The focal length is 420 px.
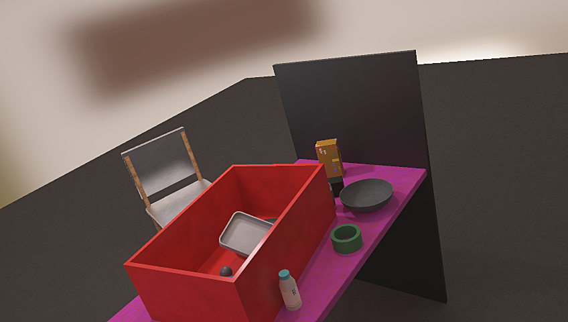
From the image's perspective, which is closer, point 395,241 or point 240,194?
point 240,194

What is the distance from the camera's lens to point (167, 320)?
1.269 meters

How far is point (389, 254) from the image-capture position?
2.052 m

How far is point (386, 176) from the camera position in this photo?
1.731m

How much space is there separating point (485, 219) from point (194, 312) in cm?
192.6

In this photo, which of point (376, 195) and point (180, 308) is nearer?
point (180, 308)

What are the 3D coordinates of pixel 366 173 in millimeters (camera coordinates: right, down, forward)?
(353, 53, 1793)

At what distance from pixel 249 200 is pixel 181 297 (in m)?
0.610

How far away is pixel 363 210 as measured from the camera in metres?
1.473

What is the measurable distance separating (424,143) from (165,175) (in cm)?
170.9

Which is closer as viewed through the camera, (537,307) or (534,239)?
(537,307)

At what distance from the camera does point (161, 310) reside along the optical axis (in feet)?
4.106

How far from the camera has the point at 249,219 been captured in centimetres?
144.7

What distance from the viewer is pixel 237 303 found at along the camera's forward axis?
1.056m

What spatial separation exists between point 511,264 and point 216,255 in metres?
1.508

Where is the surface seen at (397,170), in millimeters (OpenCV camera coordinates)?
(473, 38, 1752)

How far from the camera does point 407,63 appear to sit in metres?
1.533
